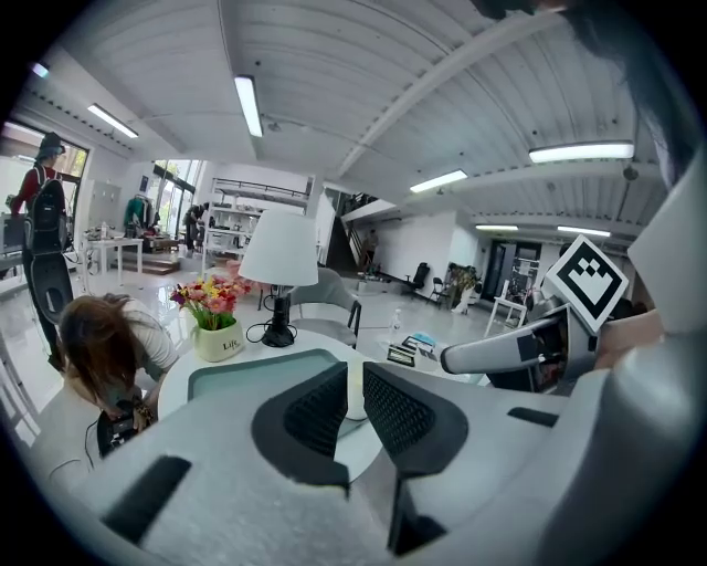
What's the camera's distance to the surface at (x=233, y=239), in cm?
About 291.1 cm
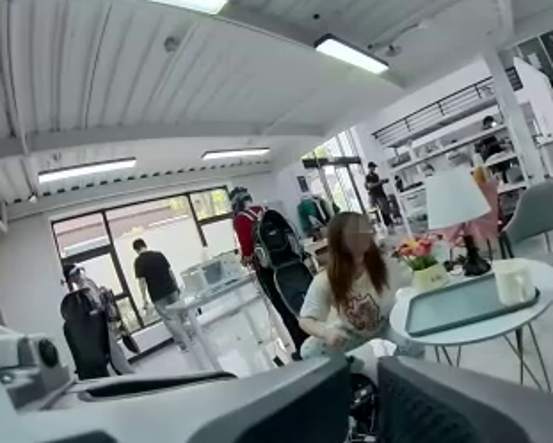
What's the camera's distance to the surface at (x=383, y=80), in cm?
About 360.8 cm
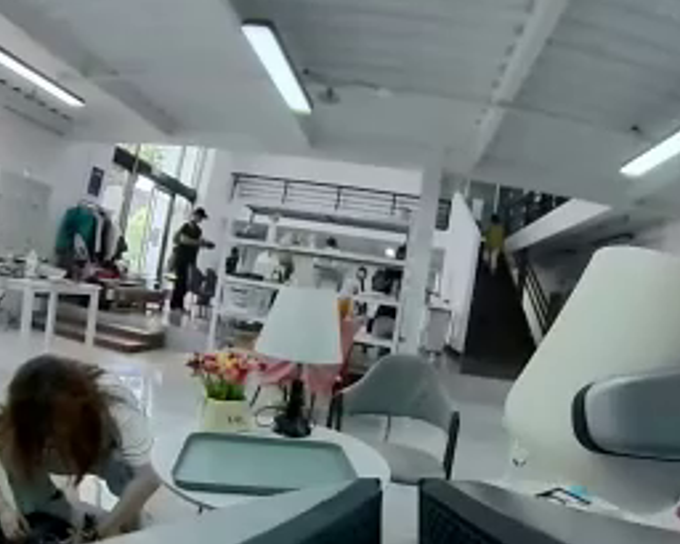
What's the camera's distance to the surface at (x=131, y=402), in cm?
About 120.2 cm
